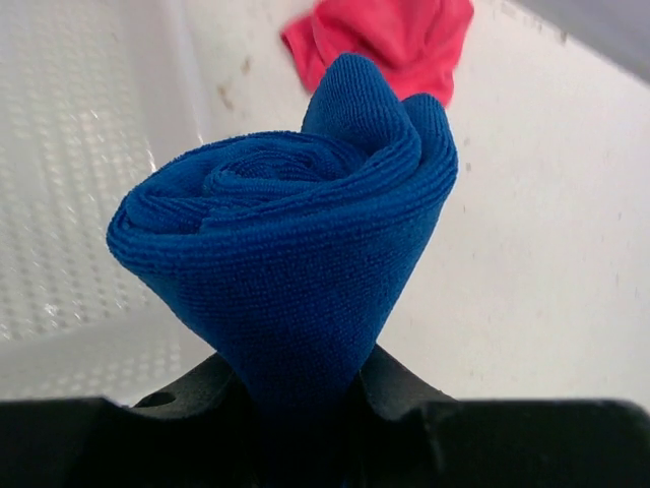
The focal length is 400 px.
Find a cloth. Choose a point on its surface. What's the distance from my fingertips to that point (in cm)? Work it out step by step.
Where the fingertips would meet: at (309, 312), depth ≈ 14.8 cm
Cloth: at (280, 241), depth ≈ 7.1 cm
Forward = object depth - fingertip depth = 7.1 - 14.8 = -7.7 cm
Right of the fingertips ≈ -0.1 cm
Down from the fingertips ≈ -2.5 cm
Straight-line distance = √(forward² + right² + down²) = √((-7.7)² + (-0.1)² + (-2.5)²) = 8.1 cm
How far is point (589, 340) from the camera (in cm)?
50.3
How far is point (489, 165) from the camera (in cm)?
44.8
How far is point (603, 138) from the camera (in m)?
0.51
